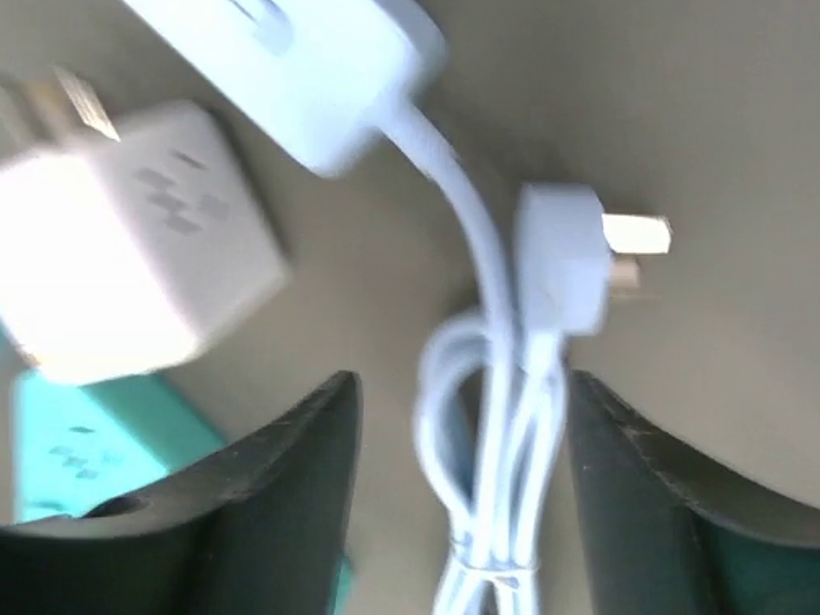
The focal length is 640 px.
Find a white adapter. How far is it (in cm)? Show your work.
Location: (114, 255)
Opposite edges: (60, 139), (172, 364)
Size in the image = √((172 − 60)² + (364 − 139)²) = 251 px
Actual size ≈ 6.2 cm
Depth = focal length × actual size ÷ size in the image = 640 × 6.2 ÷ 251 = 15.8 cm
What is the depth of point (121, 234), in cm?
15.2
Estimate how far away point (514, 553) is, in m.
0.208
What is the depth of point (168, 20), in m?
0.154
